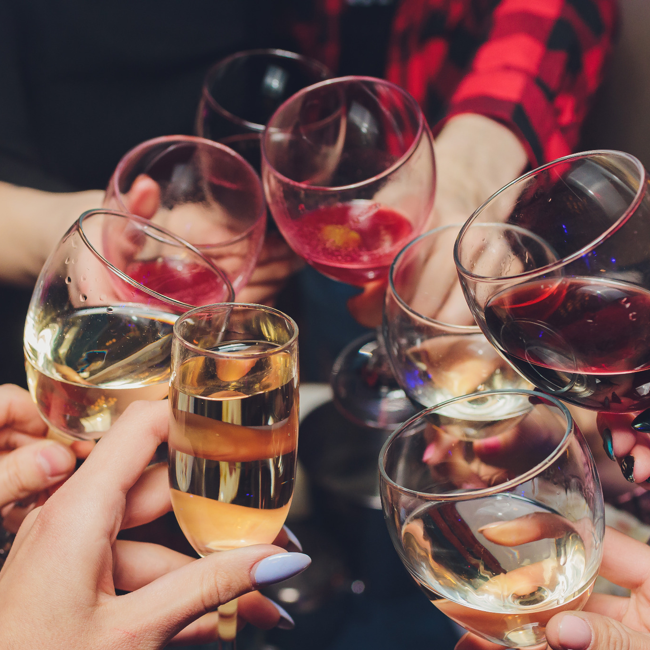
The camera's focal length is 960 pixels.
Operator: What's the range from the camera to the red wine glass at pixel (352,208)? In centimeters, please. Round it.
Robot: 47 centimetres
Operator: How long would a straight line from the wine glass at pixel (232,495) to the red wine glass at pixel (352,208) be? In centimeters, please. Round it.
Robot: 19 centimetres
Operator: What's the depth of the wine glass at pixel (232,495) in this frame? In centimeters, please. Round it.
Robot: 35 centimetres
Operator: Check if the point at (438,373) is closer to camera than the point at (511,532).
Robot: no
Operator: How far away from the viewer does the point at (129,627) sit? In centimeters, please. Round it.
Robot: 33 centimetres
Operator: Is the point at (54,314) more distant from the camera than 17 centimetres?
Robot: yes
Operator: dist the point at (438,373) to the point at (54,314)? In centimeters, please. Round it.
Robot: 18 centimetres
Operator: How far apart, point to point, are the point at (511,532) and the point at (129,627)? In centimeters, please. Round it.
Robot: 15 centimetres
